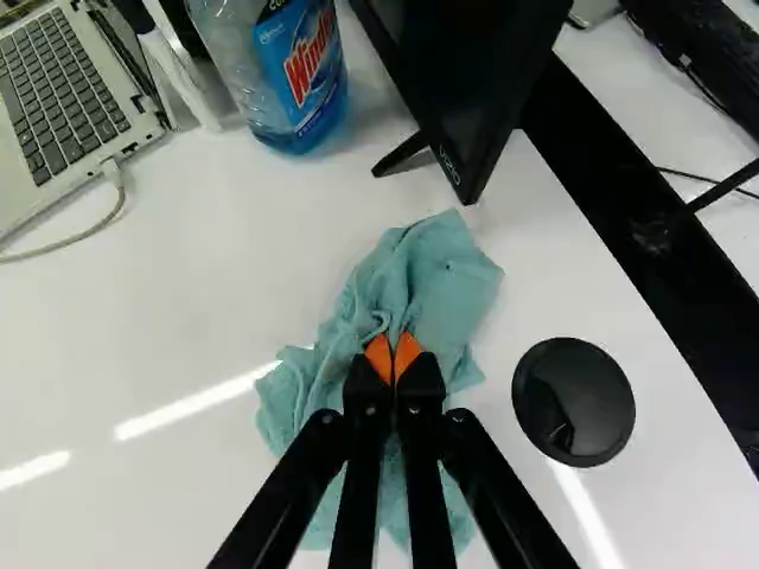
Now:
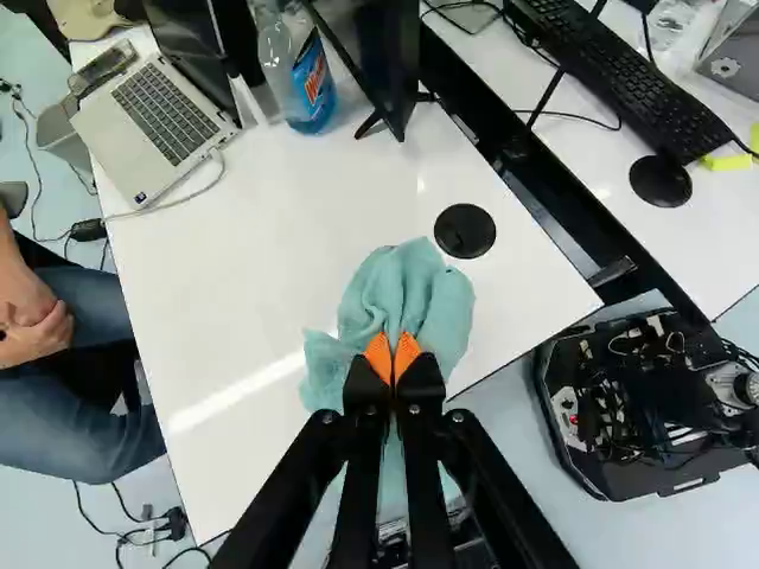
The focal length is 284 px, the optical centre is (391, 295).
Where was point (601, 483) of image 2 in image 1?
out of view
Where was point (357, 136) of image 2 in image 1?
[379, 171]
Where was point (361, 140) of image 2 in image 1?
[384, 178]
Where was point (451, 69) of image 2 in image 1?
[547, 78]
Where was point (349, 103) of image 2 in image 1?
[369, 110]
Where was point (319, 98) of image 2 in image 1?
[314, 95]
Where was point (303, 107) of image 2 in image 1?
[278, 104]
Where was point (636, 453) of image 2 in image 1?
out of view
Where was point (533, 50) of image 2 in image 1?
[682, 72]
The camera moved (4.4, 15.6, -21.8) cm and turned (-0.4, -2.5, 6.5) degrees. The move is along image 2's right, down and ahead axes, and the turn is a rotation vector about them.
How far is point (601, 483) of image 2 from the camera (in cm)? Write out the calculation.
Same point in image 1: out of view, so can't triangulate
Depth by eye ≈ 86.2 cm
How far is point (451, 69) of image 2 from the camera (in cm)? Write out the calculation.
Same point in image 1: (547, 78)
Lens distortion: small
With the camera's turn undone = (547, 78) rotated by (0.4, 2.5, -6.5) degrees = (538, 52)
Shift in x = 538 − 451 = 87 px
Pixels from centre = 538 − 391 = 147 px
Depth = (focal length × move right − pixels from centre × move ahead) / shift = (284 × 4.4 − 147 × (-21.8)) / 87 = (1249.6 − (-3204.6)) / 87 = 4454.2 / 87 = 51.2 cm
